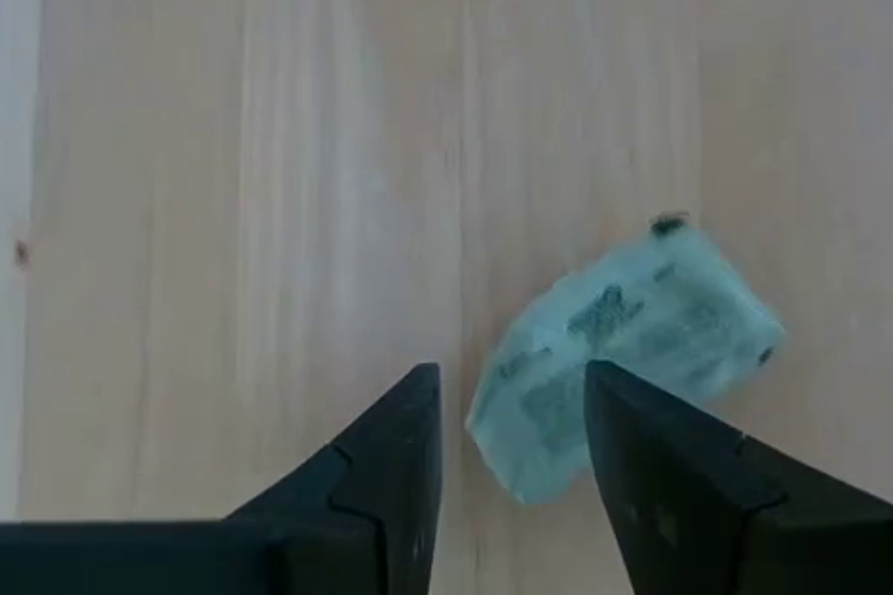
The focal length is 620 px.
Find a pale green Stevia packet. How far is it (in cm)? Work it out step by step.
Location: (656, 312)
Endpoints: (474, 438), (738, 277)
Size in the image = sqrt((738 - 474)^2 + (438 - 277)^2) = 309 px
Physical size: about 5.6 cm
Distance = focal length * physical size / size in the image = 620 * 5.6 / 309 = 11.2 cm
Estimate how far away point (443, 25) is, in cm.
12.6
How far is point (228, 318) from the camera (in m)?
0.12
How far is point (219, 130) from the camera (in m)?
0.13
